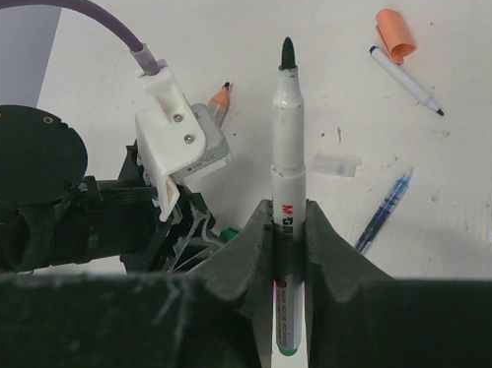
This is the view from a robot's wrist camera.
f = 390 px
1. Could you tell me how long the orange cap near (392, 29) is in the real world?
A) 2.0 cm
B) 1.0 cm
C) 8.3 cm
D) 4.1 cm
D
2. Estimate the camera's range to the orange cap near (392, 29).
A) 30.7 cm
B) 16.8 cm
A
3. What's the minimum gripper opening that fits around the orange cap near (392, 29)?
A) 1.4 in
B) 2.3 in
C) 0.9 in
C
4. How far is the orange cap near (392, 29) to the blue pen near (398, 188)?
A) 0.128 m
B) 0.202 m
A
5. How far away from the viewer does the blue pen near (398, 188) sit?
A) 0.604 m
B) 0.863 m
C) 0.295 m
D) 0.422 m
C
